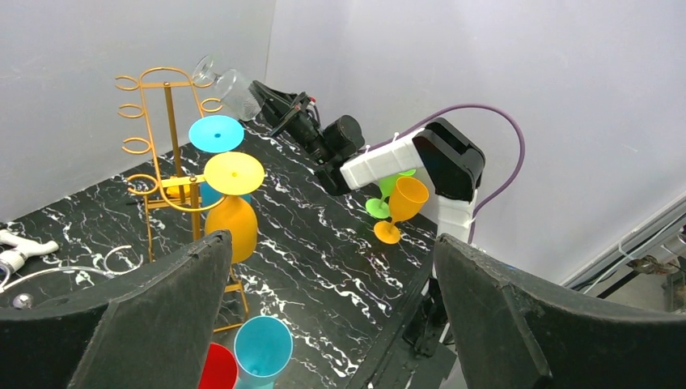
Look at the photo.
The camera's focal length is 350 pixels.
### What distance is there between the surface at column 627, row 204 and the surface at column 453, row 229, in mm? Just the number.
414

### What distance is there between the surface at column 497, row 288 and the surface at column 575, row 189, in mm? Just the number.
828

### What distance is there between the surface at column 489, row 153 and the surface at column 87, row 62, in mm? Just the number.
859

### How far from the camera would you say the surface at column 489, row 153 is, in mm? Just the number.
830

